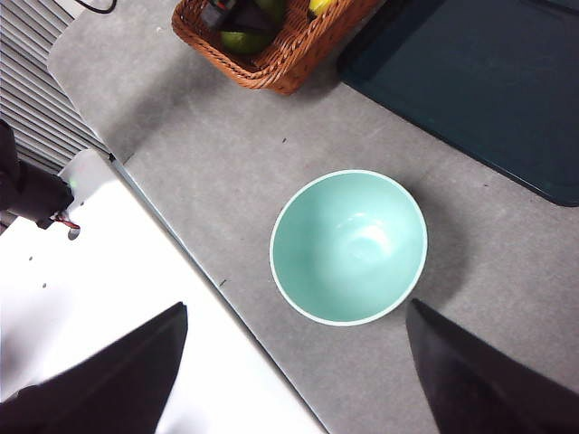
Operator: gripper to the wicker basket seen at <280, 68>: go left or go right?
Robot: Looks like left.
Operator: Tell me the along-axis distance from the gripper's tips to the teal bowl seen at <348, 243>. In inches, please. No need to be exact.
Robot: About 9 in, forward only.
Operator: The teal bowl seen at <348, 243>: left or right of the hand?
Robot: Right, no doubt.
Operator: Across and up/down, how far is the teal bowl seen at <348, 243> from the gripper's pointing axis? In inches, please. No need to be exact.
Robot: The gripper should go 2 in to the right and 3 in down.
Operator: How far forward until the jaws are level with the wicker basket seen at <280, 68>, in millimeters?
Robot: The wicker basket seen at <280, 68>: 299 mm.
